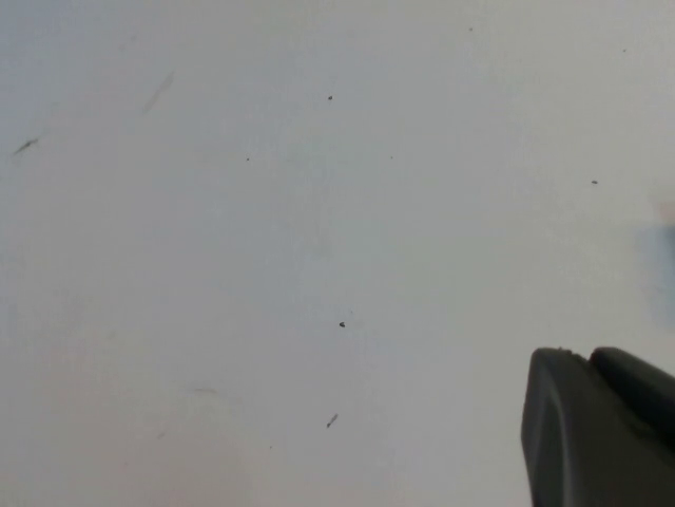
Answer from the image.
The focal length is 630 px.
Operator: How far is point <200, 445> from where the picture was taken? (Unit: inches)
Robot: I'd estimate 10.1 inches.
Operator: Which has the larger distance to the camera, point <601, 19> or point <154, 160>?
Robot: Point <601, 19>.
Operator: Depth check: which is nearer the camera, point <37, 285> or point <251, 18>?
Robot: Going with point <37, 285>.
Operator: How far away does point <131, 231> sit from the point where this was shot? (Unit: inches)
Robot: Estimated at 14.3 inches.
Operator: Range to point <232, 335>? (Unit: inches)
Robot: Point <232, 335> sits about 11.7 inches away.
